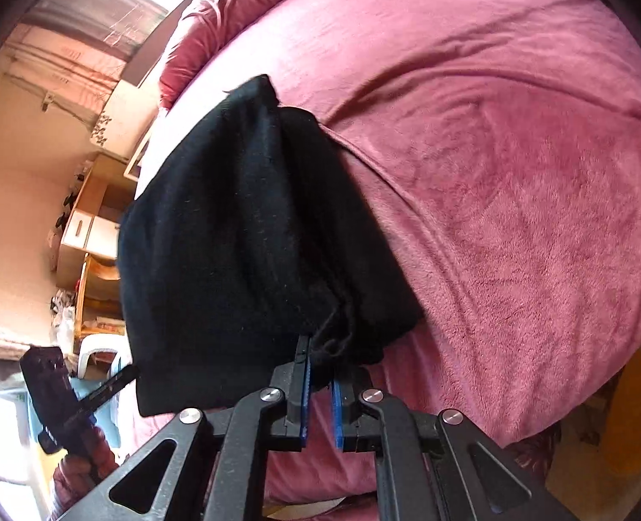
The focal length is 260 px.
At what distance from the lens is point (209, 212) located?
0.141m

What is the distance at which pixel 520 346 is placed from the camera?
84mm

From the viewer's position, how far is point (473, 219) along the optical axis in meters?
0.114

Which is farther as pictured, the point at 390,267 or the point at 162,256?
the point at 162,256

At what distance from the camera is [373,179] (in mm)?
156

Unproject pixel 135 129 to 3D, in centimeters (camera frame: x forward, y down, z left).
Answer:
(136.0, -98.0, 134.1)

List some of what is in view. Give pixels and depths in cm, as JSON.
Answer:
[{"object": "pants", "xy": [236, 242], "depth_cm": 13.8}]

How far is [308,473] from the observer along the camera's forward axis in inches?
4.96

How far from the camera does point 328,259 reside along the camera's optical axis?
0.120 meters

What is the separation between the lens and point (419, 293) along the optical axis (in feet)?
0.396

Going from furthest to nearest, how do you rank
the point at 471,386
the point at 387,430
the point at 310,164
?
the point at 310,164
the point at 471,386
the point at 387,430

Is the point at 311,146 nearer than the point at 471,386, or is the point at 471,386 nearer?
the point at 471,386

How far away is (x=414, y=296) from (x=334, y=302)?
0.043m

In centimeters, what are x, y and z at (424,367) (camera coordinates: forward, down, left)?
(10.7, 5.0, -4.9)

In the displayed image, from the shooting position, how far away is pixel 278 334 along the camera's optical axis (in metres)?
0.125

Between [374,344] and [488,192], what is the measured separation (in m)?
0.098

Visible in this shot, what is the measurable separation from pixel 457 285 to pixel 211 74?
0.805 metres
